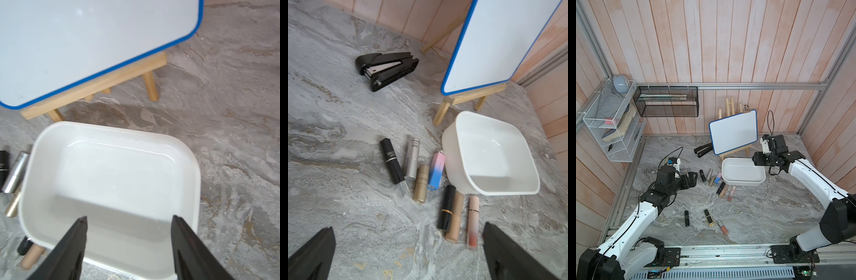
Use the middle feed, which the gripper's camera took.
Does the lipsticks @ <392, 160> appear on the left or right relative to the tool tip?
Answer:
left
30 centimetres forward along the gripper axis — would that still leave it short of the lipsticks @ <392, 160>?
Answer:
nope
